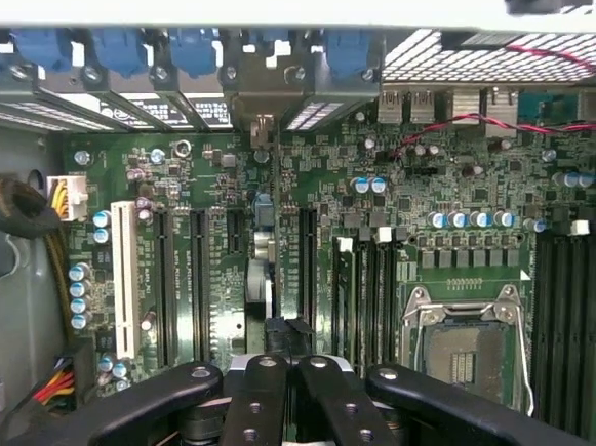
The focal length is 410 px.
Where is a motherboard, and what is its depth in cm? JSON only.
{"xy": [387, 240], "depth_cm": 21.7}
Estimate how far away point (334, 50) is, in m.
0.108
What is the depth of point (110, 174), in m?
0.225
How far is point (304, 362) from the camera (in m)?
0.112
